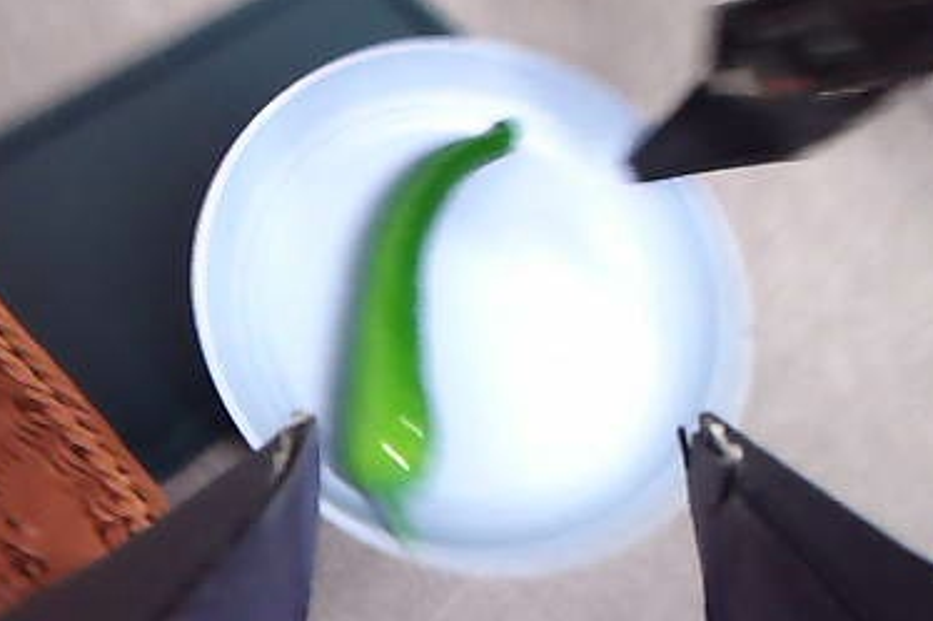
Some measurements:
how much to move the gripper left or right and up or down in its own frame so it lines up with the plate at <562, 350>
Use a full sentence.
Aligning the claw with the plate at <562, 350> in the gripper's frame takes 2.3 centimeters right and 14.1 centimeters down.

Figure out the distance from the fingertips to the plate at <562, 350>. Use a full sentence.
Measured at the fingertips, my distance to the plate at <562, 350> is 34.0 centimeters.

